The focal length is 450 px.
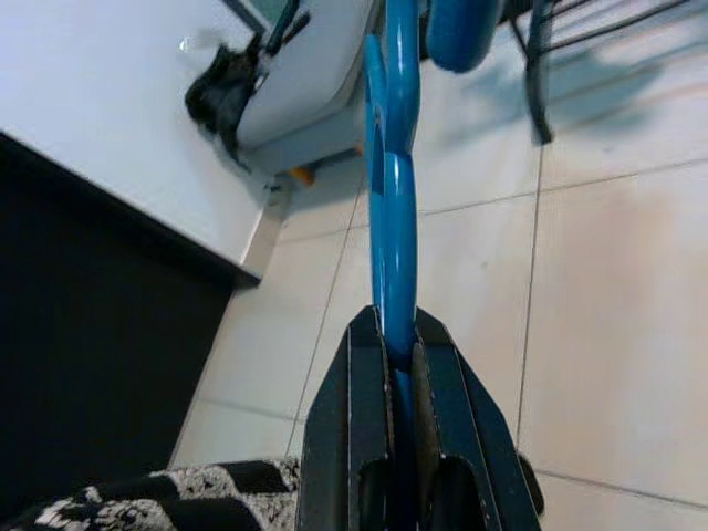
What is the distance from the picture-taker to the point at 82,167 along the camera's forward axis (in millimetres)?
1055

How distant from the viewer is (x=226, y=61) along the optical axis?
1.201 meters

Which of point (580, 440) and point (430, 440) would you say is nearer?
point (430, 440)

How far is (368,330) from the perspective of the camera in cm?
8.5

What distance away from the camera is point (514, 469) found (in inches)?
2.51

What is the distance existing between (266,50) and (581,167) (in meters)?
0.890

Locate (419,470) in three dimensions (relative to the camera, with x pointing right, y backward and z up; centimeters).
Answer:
(0.9, -6.9, -3.4)

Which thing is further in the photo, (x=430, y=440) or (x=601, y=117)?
(x=601, y=117)

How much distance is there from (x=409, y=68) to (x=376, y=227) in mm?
35

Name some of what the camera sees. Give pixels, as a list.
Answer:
- blue wire hanger (398, 165)

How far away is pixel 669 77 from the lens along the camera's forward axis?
0.824m

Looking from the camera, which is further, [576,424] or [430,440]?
[576,424]

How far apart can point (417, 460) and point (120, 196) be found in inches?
48.33

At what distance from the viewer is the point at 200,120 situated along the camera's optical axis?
1.248 meters

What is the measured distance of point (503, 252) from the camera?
880 millimetres

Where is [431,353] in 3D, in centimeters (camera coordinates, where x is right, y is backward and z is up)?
(1.3, -8.0, -1.7)

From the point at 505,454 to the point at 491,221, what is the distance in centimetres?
90.6

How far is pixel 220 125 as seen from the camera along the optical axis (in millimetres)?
1191
